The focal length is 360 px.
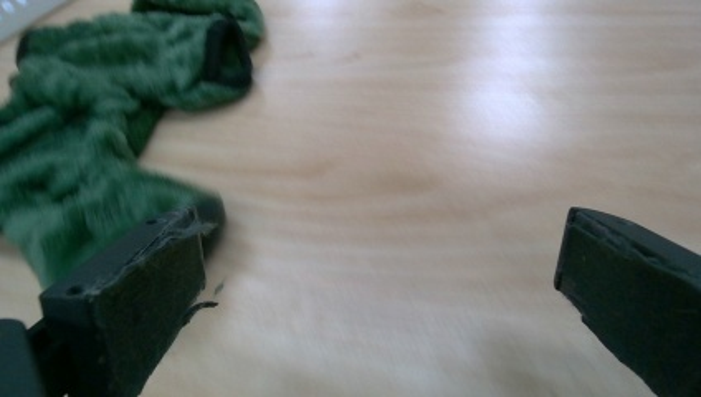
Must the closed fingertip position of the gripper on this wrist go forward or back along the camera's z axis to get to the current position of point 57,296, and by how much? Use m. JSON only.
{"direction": "back", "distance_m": 0.058}

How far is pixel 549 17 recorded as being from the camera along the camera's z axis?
233mm

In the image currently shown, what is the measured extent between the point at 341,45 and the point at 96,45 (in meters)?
0.16

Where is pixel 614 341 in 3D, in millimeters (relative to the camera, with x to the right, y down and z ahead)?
(55, 30, 74)

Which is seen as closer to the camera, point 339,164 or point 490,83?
point 339,164

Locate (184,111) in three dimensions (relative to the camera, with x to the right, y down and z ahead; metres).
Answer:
(-0.104, -0.055, 0.226)

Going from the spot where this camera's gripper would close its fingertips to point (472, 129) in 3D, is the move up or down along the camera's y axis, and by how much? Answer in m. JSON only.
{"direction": "up", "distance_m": 0.041}

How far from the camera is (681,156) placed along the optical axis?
152 mm

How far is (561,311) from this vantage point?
0.393ft

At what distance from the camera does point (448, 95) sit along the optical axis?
0.20m

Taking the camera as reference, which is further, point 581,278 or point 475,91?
point 475,91

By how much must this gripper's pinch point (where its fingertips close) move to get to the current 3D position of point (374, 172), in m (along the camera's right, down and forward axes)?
(0.003, -0.019, 0.058)

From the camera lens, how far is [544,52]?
210 mm

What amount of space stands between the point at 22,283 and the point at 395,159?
0.586 ft

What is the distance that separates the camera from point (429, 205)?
154mm

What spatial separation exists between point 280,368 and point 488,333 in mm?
71

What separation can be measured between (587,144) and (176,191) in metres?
0.19

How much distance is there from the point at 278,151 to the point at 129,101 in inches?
4.05

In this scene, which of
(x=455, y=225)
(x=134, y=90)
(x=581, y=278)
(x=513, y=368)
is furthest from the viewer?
(x=134, y=90)

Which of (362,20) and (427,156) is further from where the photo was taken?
(362,20)

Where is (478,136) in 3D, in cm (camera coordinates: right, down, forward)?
(6.3, -3.0, 17.6)

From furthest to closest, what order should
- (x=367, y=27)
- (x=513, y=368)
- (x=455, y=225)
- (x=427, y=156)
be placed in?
(x=367, y=27)
(x=427, y=156)
(x=455, y=225)
(x=513, y=368)

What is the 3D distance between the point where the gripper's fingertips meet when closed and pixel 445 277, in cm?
4.1

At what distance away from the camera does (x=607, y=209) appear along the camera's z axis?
141mm

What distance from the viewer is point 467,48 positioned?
0.23m

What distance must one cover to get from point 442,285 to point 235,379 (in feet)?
0.26

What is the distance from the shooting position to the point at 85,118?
20.5cm
